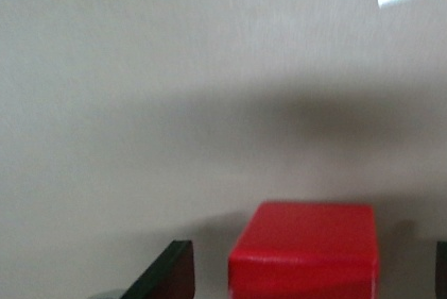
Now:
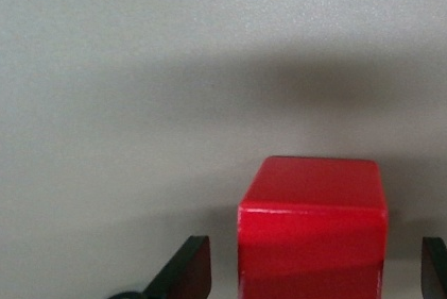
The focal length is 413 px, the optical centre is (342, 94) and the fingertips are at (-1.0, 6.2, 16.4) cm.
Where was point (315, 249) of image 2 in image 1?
[306, 297]
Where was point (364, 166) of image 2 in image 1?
[358, 211]
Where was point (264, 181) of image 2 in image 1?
[259, 226]
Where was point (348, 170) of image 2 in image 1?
[344, 213]
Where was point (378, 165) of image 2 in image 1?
[374, 206]
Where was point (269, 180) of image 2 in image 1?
[263, 225]
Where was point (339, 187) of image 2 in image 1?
[332, 232]
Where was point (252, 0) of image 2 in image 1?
[246, 47]
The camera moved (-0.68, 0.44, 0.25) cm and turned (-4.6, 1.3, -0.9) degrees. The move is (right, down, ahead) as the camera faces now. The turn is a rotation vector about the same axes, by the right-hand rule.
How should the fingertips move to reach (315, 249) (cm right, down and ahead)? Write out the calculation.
In image 1: (306, 297)
Lens distortion: small
Corrected for the turn = (306, 297) rotated by (4.6, -1.3, 0.9) degrees = (295, 257)
Parallax in x = 295 − 315 = -20 px
Pixels from centre = 295 − 342 = -47 px
Depth = (focal length × move right − pixels from centre × move ahead) / parallax = (413 × (-0.68) − (-47) × 0.25) / (-20) = (-280.84 − (-11.75)) / (-20) = -269.09 / (-20) = 13.5 cm
Right of the camera = (x − centre x) × depth / focal length = (315 − 342) × 13.5 / 413 = -0.9 cm
Down from the camera = (y − centre y) × depth / focal length = (249 − 94) × 13.5 / 413 = 5.1 cm
Offset = (right, down, depth) − fingertips = (-0.9, 5.1, 13.5) − (-1.0, 6.2, 16.4) = (0.1, -1.1, -2.9) cm
Would the fingertips close on that exact spot? maybe
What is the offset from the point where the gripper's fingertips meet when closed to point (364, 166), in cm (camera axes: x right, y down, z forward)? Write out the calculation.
In image 1: (358, 211)
Lens distortion: small
Corrected for the turn = (358, 211) rotated by (4.6, -1.3, 0.9) degrees = (347, 176)
Parallax in x = 347 − 364 = -17 px
Pixels from centre = 347 − 342 = 5 px
Depth = (focal length × move right − pixels from centre × move ahead) / parallax = (413 × (-0.68) − 5 × 0.25) / (-17) = (-280.84 − 1.25) / (-17) = -282.09 / (-17) = 16.6 cm
Right of the camera = (x − centre x) × depth / focal length = (364 − 342) × 16.6 / 413 = 0.9 cm
Down from the camera = (y − centre y) × depth / focal length = (166 − 94) × 16.6 / 413 = 2.9 cm
Offset = (right, down, depth) − fingertips = (0.9, 2.9, 16.6) − (-1.0, 6.2, 16.4) = (1.9, -3.3, 0.2) cm
Would the fingertips close on that exact spot? no
